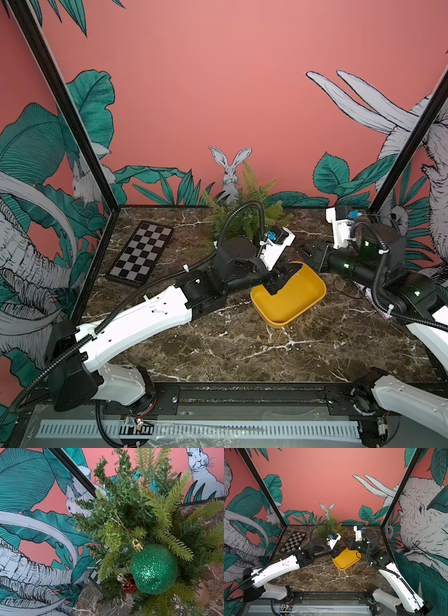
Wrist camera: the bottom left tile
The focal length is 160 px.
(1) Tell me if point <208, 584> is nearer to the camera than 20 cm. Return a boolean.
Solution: False
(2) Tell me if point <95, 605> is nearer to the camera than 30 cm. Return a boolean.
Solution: False
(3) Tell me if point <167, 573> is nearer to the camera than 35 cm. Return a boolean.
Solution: True
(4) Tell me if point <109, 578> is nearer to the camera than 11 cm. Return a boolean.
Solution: False
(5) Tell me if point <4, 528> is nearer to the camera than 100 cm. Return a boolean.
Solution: True
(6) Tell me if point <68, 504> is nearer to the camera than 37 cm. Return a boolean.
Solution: False
